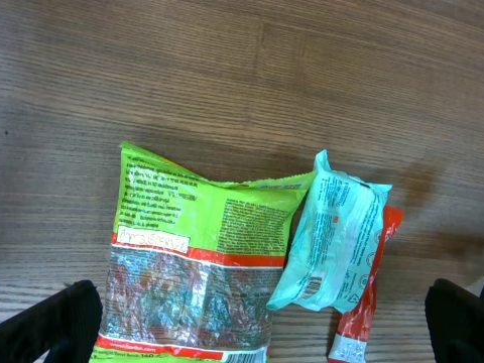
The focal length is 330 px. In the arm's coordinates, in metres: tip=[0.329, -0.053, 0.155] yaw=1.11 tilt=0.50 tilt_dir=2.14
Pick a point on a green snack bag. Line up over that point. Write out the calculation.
Green snack bag: at (200, 236)
Going straight down, the gripper lands at: (211, 223)
Error right in the image ≈ -0.008 m
Error up in the image ≈ -0.009 m
Image right, in the arm's axes = (cos(yaw), sin(yaw)) = (cos(1.11), sin(1.11)) = (0.445, 0.896)
Image up, in the arm's axes = (-sin(yaw), cos(yaw)) = (-0.896, 0.445)
Move = error right × image right + error up × image up = -0.008 × (0.445, 0.896) + (-0.009) × (-0.896, 0.445) = (0.005, -0.011) m
Goal = tip + move = (0.329, -0.053) + (0.005, -0.011) = (0.334, -0.064) m
Length of the move = √(0.005² + (-0.011)²) = 0.012 m
Already lined up (within 0.02 m)? 0.012 < 0.02, so yes
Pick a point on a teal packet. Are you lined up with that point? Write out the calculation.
Teal packet: at (323, 281)
Going straight down, the gripper lands at: (211, 223)
Error right in the image ≈ 0.083 m
Error up in the image ≈ -0.047 m
Image right, in the arm's axes = (cos(yaw), sin(yaw)) = (cos(1.11), sin(1.11)) = (0.445, 0.896)
Image up, in the arm's axes = (-sin(yaw), cos(yaw)) = (-0.896, 0.445)
Move = error right × image right + error up × image up = 0.083 × (0.445, 0.896) + (-0.047) × (-0.896, 0.445) = (0.079, 0.053) m
Goal = tip + move = (0.329, -0.053) + (0.079, 0.053) = (0.408, 0.000) m
Length of the move = √(0.079² + 0.053²) = 0.095 m
Lined up (within 0.02 m)? 0.095 ≥ 0.02, so no
